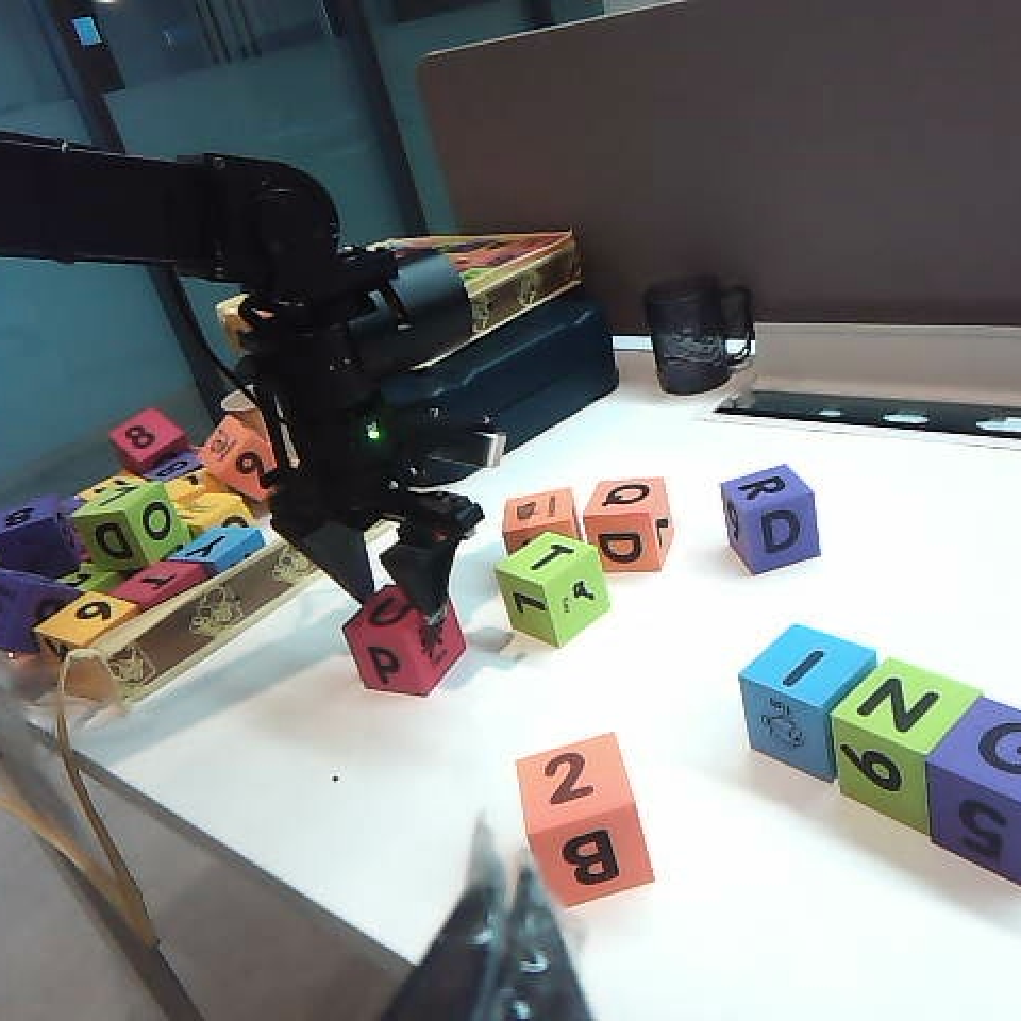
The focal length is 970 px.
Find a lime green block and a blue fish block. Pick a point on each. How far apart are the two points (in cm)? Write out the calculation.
Lime green block: pixel (905, 737), depth ≈ 42.9 cm
Blue fish block: pixel (802, 694), depth ≈ 46.6 cm
Gap across the image ≈ 3.9 cm
Depth gap = 46.6 - 42.9 = 3.7 cm
Total distance = √(gap across the image² + depth gap²) = √(3.9² + 3.7²) = 5.4 cm
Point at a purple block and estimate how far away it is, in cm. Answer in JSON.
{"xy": [1009, 790], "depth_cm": 39.3}
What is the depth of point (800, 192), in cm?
88.2
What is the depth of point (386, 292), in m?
0.536
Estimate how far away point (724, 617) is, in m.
0.622
